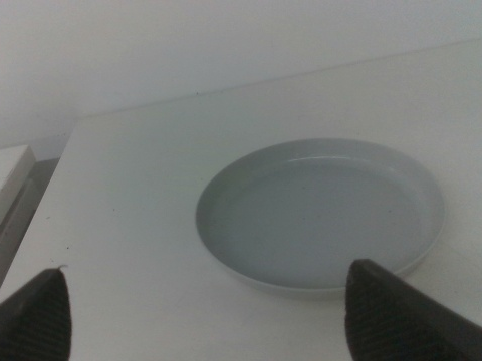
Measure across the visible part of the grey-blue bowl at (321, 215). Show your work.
Actual size ≈ 18.5 cm
Opposite edges: (196, 214), (443, 214)
Apparent size = 443 − 196 = 247 px
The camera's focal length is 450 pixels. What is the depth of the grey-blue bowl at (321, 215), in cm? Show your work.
Depth = focal length × actual size / apparent size = 450 × 18.5 / 247 = 33.7 cm
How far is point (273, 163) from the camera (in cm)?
42.6
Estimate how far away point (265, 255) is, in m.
0.34
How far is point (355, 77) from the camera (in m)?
0.56
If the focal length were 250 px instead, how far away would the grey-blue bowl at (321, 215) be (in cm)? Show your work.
Depth = focal length × actual size / apparent size = 250 × 18.5 / 247 = 18.7 cm
